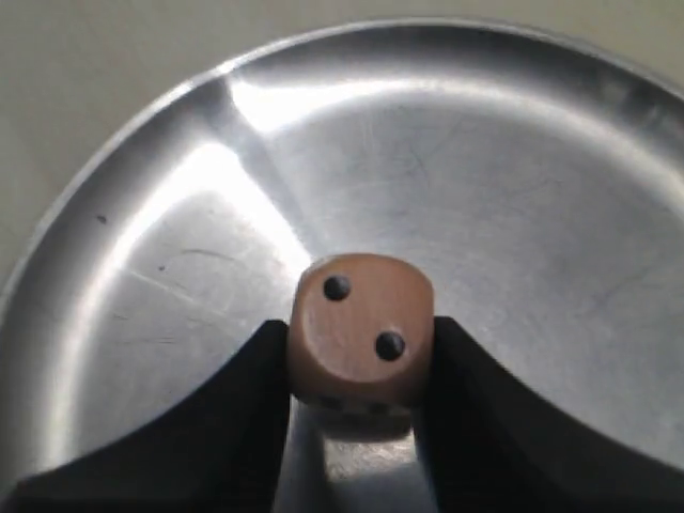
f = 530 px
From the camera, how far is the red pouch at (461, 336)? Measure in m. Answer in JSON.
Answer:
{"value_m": null}
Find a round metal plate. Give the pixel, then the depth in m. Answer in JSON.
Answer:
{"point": [513, 182], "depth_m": 0.166}
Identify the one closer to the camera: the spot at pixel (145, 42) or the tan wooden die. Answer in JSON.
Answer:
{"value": "tan wooden die"}
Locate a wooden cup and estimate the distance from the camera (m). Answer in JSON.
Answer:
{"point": null, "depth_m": null}
